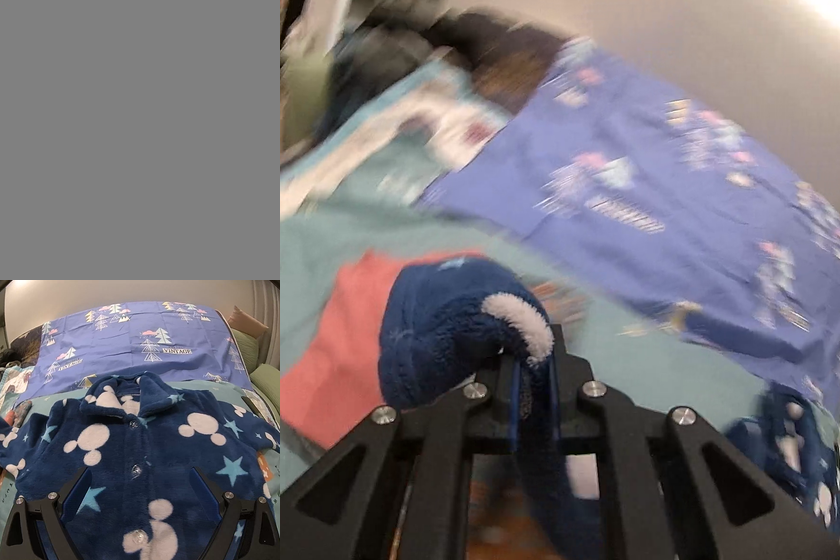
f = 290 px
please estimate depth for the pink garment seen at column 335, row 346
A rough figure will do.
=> 213 millimetres
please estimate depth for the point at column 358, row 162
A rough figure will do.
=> 473 millimetres
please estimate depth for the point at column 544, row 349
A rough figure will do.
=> 100 millimetres
